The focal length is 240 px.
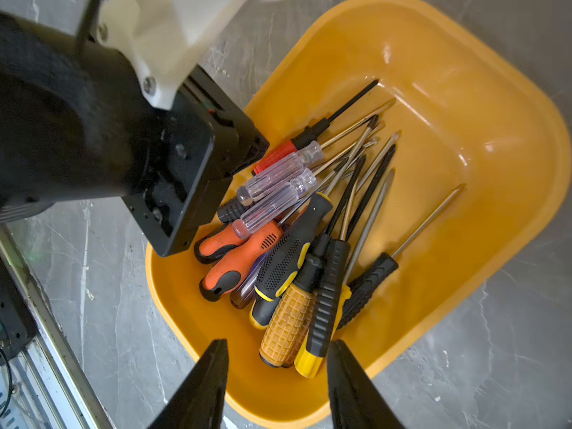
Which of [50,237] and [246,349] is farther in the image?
[50,237]

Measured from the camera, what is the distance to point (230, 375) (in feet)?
0.550

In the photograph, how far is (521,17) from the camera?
19.2cm

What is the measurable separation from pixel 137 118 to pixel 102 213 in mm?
225

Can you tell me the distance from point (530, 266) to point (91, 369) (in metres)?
0.423

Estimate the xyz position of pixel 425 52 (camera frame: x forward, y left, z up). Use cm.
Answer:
(15.7, -8.6, 9.4)

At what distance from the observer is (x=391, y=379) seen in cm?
20.3

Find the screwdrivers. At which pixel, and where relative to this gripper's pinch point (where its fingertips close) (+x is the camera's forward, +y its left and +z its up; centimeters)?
(297, 255), offset (8.0, -1.5, 2.3)

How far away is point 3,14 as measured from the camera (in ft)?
0.191

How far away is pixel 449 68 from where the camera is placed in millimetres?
154

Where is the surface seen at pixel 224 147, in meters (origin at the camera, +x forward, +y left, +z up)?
(0.089, 0.023, 0.023)

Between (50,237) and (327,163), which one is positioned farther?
(50,237)

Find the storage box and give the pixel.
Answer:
(558, 159)

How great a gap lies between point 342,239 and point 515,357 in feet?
0.477

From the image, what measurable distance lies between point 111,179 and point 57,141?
0.021m

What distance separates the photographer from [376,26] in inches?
6.27

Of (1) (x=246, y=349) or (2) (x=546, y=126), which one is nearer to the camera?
(2) (x=546, y=126)

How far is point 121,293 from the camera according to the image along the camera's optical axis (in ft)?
0.813

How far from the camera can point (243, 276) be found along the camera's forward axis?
0.642 feet
